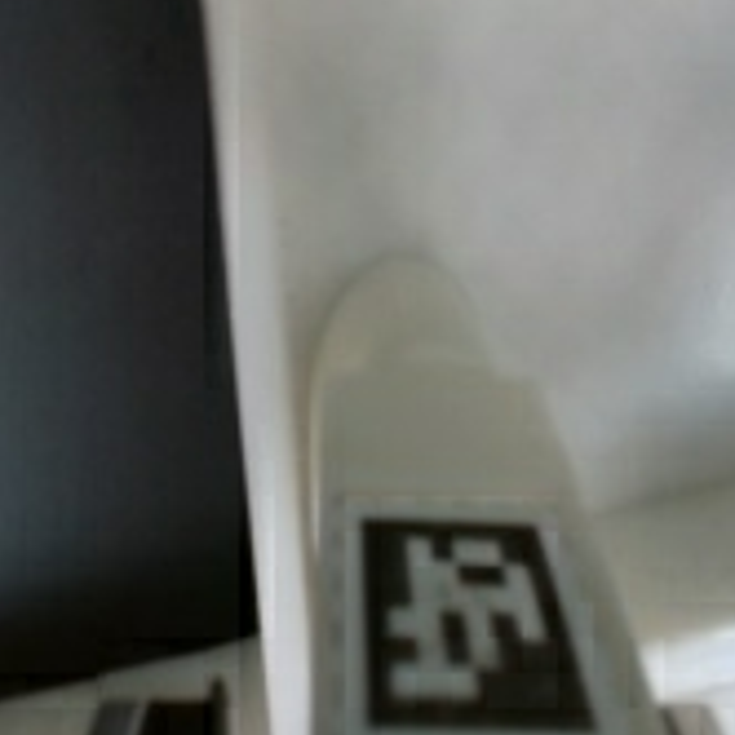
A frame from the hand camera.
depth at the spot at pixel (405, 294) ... 11.7 cm.
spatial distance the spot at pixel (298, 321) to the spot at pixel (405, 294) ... 1.8 cm.
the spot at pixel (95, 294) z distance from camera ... 12.2 cm.
